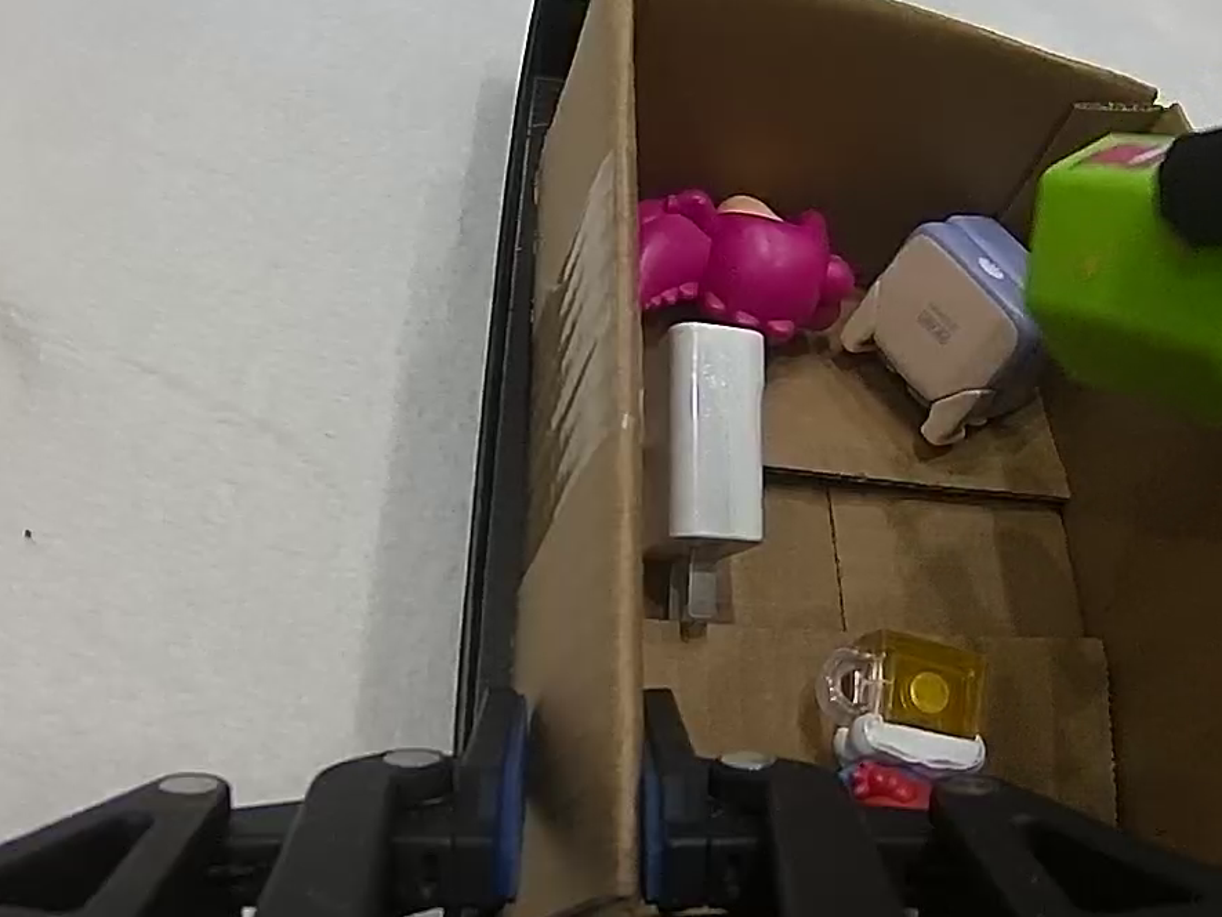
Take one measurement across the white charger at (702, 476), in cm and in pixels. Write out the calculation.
Real span ≈ 6.5 cm
Endpoints: (701, 624), (704, 322)
Span in the image = √((704 - 701)² + (624 - 322)²) = 302 px
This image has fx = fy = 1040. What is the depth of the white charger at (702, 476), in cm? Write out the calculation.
Distance = focal length · real span / span in the image = 1040 · 6.5 / 302 = 22.4 cm
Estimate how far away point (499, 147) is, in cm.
32.2
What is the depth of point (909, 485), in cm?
26.3
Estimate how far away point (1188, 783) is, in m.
0.201
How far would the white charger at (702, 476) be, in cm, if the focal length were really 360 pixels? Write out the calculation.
Distance = focal length · real span / span in the image = 360 · 6.5 / 302 = 7.7 cm
